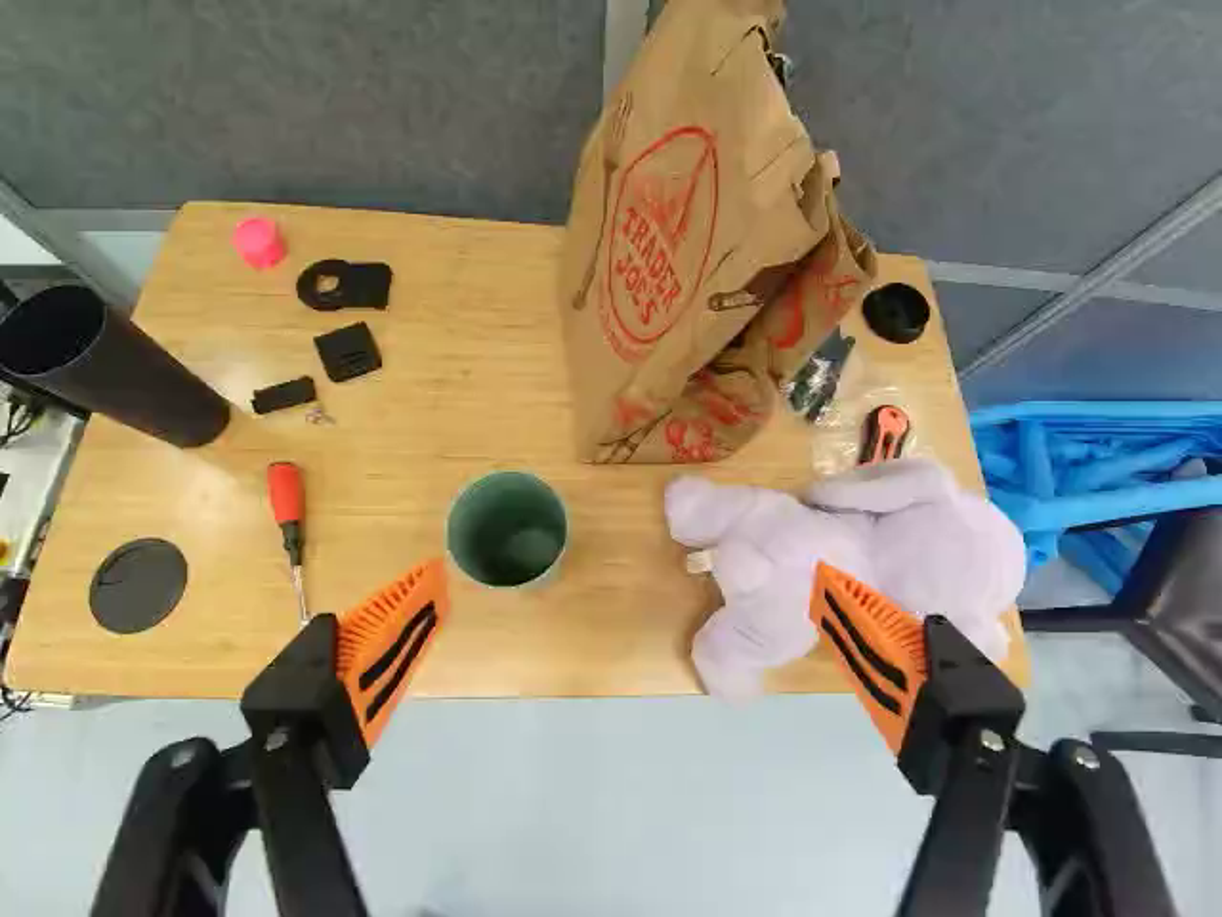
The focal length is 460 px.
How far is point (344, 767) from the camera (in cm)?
11.6
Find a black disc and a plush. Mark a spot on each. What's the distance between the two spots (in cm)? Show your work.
Black disc: at (138, 587), depth ≈ 44.5 cm
Plush: at (892, 524), depth ≈ 38.3 cm
Difference across the image ≈ 71.7 cm
Depth difference = 44.5 - 38.3 = 6.2 cm
Straight-line distance = √(difference across the image² + depth difference²) = √(71.7² + 6.2²) = 72.0 cm
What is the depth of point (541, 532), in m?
0.493
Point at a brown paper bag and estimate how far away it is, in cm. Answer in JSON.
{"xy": [707, 228], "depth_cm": 36.5}
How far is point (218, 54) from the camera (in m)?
0.467
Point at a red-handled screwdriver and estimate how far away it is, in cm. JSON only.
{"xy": [287, 495], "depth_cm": 46.7}
